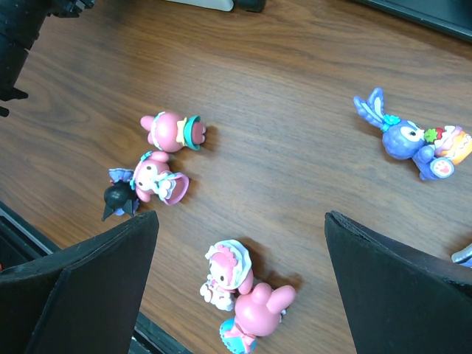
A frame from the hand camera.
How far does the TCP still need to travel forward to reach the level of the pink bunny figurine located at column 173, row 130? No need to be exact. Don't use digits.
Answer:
fifteen centimetres
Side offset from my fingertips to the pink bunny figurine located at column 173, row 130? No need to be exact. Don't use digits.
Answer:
seven centimetres to the left
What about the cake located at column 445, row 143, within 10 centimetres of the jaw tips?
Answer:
no
